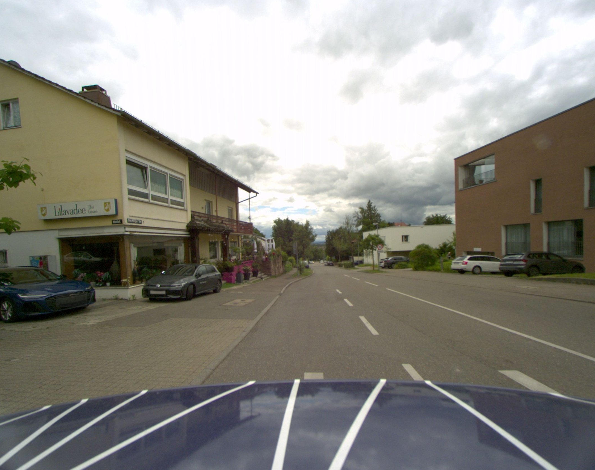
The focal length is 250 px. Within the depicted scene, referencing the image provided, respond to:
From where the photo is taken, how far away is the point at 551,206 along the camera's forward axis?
18030mm

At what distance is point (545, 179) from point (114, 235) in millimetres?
26538

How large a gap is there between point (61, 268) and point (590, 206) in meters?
28.6

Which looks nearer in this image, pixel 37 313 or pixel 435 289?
pixel 37 313

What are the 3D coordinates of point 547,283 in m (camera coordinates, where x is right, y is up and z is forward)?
(11.48, -2.25, 11.52)

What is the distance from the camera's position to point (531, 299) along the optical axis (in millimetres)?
8462

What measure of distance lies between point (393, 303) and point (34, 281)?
12.1 metres

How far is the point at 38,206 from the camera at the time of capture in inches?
410

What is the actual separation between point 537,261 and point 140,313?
64.9 ft

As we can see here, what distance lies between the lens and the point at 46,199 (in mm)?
10336

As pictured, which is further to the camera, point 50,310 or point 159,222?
point 159,222

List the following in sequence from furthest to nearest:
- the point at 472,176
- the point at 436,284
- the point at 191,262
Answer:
the point at 472,176
the point at 191,262
the point at 436,284

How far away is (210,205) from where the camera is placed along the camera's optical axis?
19.8 m

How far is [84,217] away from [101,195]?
1.05 meters

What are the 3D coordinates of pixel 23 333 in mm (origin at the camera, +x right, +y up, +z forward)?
(-6706, -2403, 6066)

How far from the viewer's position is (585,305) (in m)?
7.40

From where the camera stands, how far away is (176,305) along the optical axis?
9.46 metres

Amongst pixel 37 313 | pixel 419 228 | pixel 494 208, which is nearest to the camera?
pixel 37 313

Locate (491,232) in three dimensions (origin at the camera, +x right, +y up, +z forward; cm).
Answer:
(1721, 14, 2255)

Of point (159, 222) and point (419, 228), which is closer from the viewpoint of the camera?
point (159, 222)

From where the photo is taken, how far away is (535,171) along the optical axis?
62.9ft

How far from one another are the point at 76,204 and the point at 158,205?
9.52ft

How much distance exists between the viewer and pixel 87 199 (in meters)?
10.0
